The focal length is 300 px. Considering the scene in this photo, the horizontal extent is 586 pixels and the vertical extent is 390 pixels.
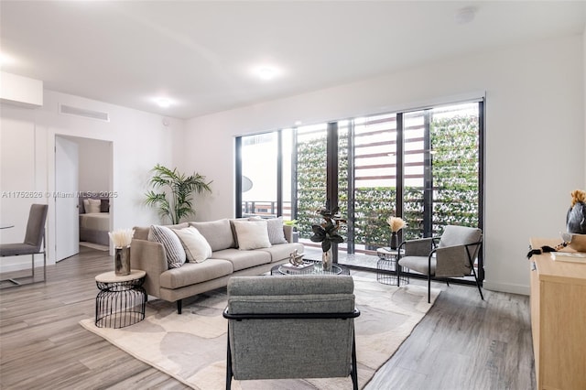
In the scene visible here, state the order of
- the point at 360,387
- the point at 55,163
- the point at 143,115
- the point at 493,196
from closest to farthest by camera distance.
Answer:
the point at 360,387
the point at 493,196
the point at 55,163
the point at 143,115

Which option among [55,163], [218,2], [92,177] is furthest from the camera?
[92,177]

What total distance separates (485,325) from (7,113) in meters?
6.76

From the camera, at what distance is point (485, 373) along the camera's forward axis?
2.01m

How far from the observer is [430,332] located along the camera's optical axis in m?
2.60

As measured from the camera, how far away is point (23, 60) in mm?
3891

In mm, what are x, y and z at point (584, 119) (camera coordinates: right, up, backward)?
(3035, 786, -3156)

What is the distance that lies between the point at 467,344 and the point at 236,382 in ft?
5.87

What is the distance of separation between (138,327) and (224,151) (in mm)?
4211

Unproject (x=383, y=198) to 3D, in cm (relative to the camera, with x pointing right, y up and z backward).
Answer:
(136, -5, -457)

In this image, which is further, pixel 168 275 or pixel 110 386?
pixel 168 275

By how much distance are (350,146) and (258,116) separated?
6.42 ft

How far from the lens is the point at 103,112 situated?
5.68m

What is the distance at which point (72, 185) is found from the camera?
234 inches

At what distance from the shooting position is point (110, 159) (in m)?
5.89

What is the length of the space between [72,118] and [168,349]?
4.88m

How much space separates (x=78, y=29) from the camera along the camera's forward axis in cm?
312

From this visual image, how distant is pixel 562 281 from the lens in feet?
4.98

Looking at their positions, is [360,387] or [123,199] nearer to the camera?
[360,387]

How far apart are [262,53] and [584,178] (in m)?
3.75

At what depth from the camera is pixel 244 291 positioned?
4.54ft

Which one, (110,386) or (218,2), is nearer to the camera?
(110,386)

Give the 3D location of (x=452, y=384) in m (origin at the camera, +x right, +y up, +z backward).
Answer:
(0.99, -1.18, -1.88)
